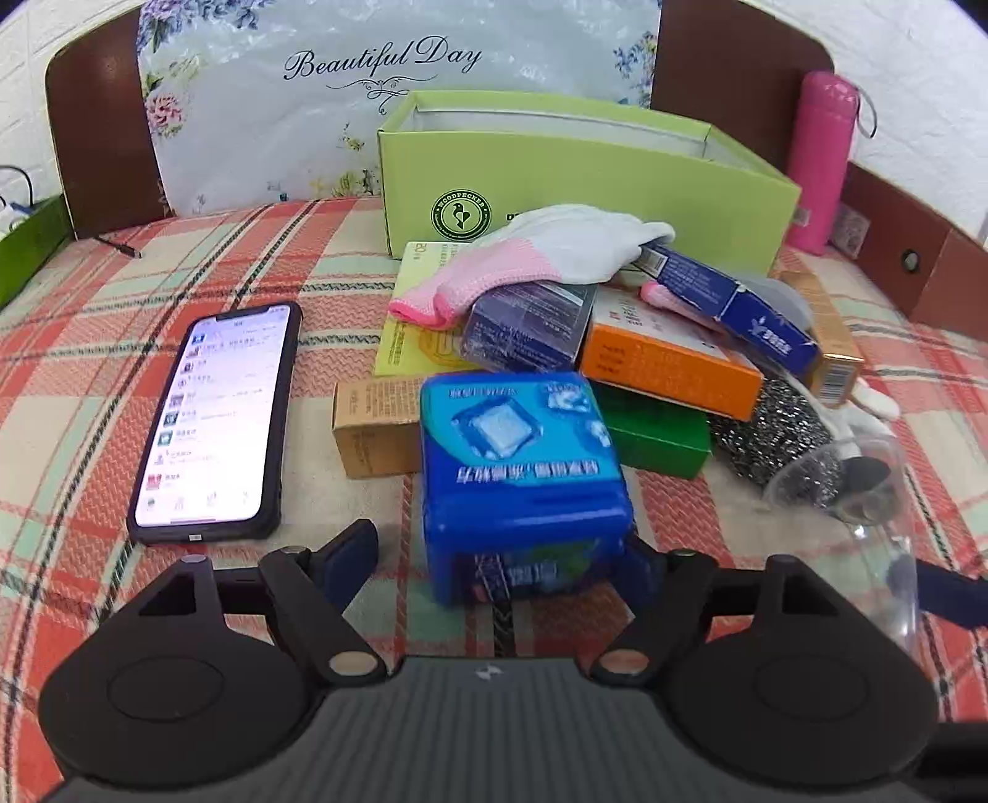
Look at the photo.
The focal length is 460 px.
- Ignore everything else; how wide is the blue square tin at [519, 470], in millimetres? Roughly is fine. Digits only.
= 53
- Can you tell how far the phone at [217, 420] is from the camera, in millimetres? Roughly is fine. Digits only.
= 182
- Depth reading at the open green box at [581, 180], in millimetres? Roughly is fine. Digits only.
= 242
